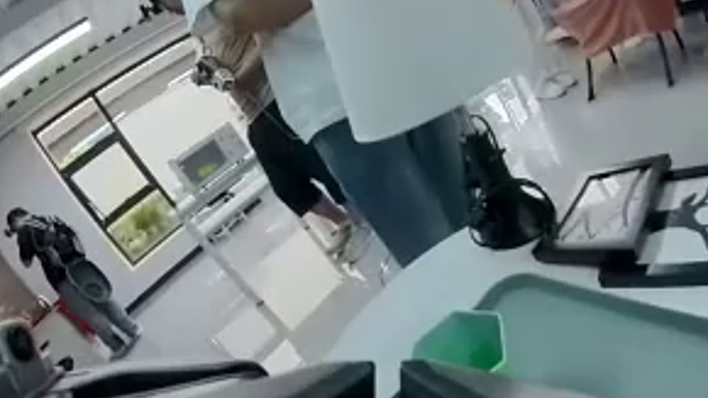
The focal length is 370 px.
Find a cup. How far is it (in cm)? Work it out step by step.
Pixel: (462, 343)
Endpoints: (418, 340), (504, 340)
Apparent span = 504 − 418 = 86 px
Actual span ≈ 5.7 cm
Depth = focal length × actual span / apparent span = 370 × 5.7 / 86 = 24.5 cm
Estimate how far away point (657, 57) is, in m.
2.030
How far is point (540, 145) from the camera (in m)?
1.985
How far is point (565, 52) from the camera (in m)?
2.961
